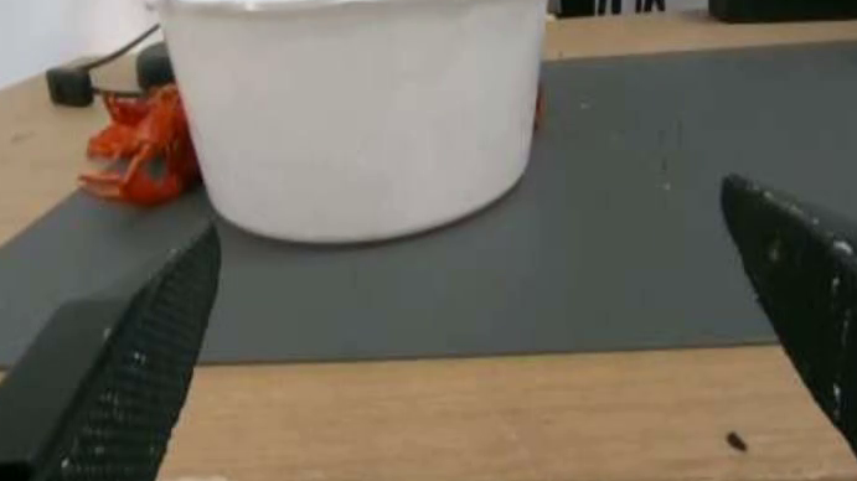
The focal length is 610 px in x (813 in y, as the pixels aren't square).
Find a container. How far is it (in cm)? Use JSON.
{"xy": [361, 87], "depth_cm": 25.1}
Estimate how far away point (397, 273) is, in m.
0.260
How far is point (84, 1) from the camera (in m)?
0.792
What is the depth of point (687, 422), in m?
0.176
